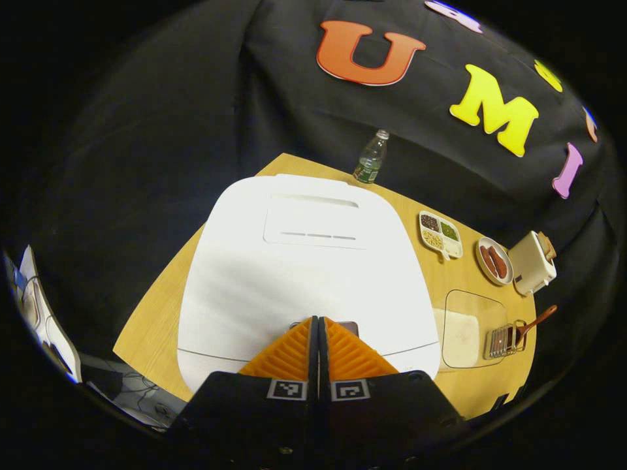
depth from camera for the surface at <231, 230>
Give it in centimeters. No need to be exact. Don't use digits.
twenty centimetres
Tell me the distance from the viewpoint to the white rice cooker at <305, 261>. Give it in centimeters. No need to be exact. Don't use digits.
nineteen centimetres
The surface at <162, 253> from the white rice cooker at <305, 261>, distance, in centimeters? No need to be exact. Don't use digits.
seventy-five centimetres
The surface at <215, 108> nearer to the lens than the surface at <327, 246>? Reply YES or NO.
NO
